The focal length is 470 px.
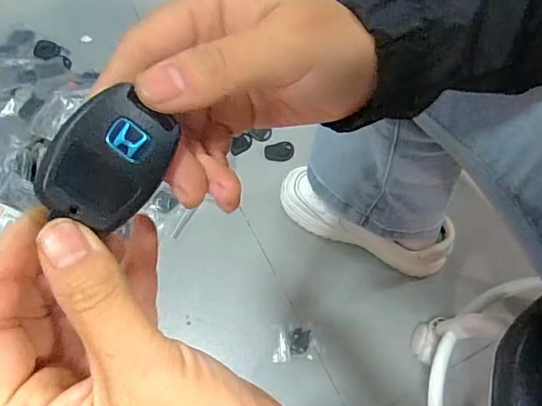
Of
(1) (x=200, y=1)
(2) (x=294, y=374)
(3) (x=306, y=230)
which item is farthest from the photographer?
(3) (x=306, y=230)

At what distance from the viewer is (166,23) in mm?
164

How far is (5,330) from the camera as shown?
136 mm

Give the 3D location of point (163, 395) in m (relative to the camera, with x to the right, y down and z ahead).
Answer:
(-0.028, 0.050, 0.121)

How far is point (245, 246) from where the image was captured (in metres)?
0.670

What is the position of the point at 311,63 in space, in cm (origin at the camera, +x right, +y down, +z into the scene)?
(1.4, -4.9, 16.5)

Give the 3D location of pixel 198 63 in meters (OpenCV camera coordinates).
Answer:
(-0.024, -0.045, 0.151)

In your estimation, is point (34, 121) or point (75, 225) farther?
point (34, 121)

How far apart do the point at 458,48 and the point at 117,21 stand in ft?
2.463

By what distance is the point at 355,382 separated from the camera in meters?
0.625

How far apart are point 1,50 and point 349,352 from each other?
717 mm

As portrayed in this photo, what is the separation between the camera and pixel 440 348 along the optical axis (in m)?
0.565

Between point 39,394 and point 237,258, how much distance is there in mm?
533

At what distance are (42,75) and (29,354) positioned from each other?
0.694 meters

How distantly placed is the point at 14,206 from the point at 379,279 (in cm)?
53.7

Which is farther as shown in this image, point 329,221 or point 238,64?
point 329,221

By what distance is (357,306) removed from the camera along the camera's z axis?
66.7 cm

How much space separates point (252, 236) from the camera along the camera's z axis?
26.66 inches

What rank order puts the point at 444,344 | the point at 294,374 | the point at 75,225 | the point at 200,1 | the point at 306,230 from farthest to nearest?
the point at 306,230 → the point at 294,374 → the point at 444,344 → the point at 200,1 → the point at 75,225

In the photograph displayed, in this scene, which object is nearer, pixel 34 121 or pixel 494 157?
pixel 494 157

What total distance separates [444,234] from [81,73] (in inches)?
23.89

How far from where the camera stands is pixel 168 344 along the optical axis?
5.14 inches

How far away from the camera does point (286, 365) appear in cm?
62.8
